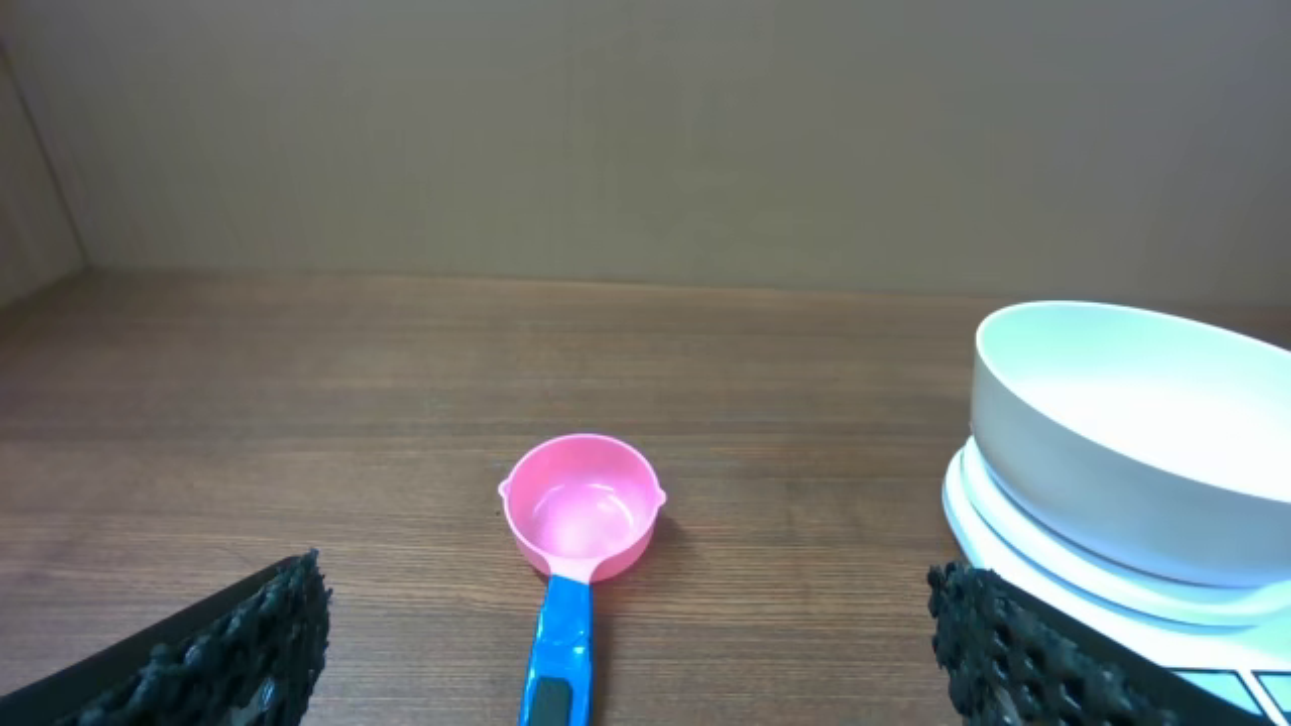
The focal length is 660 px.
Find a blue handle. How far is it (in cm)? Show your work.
Position in the image: (557, 682)
Opposite edges: (533, 649), (591, 658)
Size in the image = √((591 − 533)² + (658 − 649)²) = 59 px
Actual size ≈ 2.3 cm
Depth = focal length × actual size / size in the image = 660 × 2.3 / 59 = 25.7 cm
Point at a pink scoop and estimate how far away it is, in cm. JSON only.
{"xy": [579, 493], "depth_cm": 34.2}
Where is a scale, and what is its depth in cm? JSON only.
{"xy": [1207, 632], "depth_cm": 26.7}
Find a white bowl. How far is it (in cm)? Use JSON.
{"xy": [1132, 400], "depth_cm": 36.0}
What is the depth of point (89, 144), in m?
0.560
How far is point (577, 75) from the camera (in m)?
0.535
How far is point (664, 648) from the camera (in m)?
0.280
